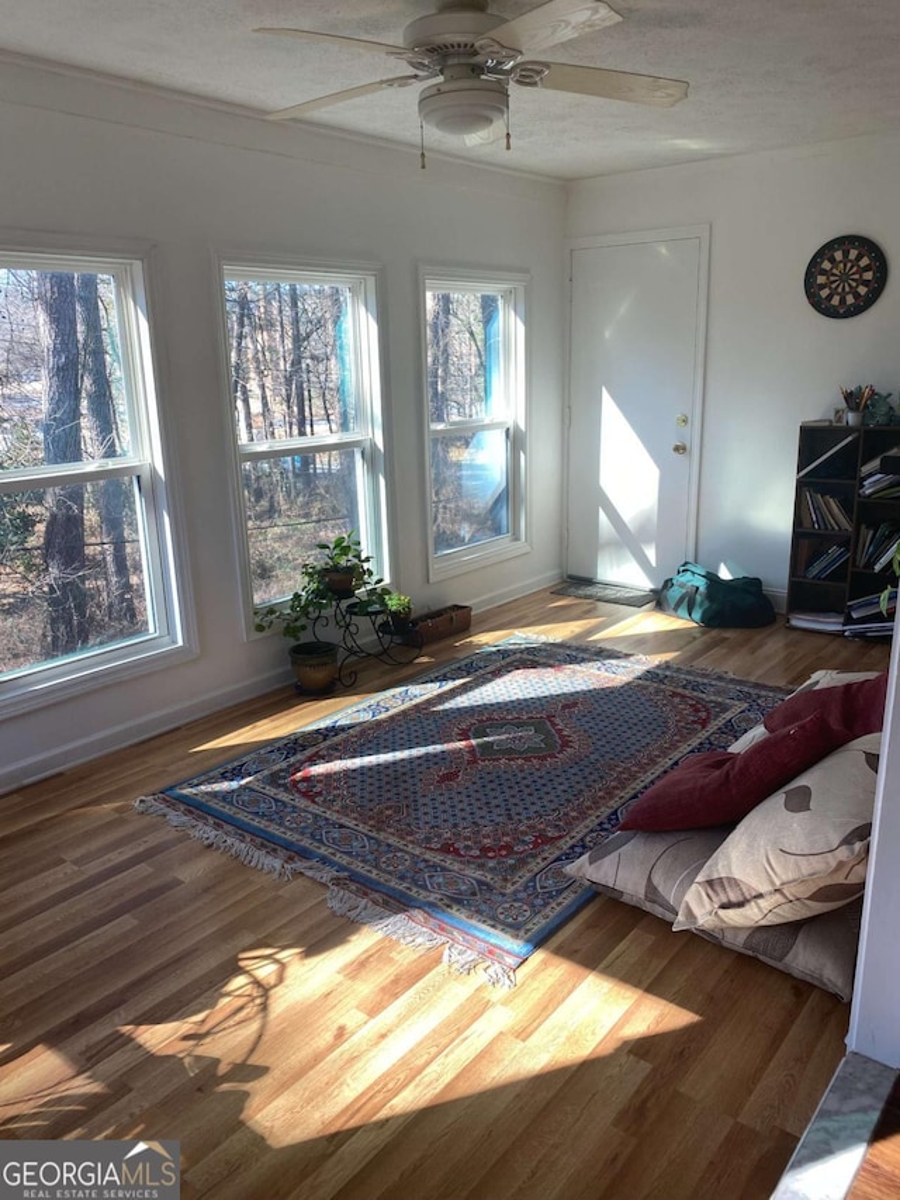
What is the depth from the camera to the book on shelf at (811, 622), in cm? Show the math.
Opposite edges: (787, 623), (843, 623)
True span across the view: about 30.7 cm
Span in pixels = 843 - 787 = 56 px
Focal length: about 940 px
Depth = focal length * true span / span in pixels = 940 * 30.7 / 56 = 515.3 cm
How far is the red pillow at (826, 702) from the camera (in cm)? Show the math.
Opposite edges: (764, 725), (885, 703)
True span across the view: about 32.1 cm
Span in pixels = sqrt((885 - 764)^2 + (725 - 703)^2) = 123 px
Depth = focal length * true span / span in pixels = 940 * 32.1 / 123 = 245.3 cm
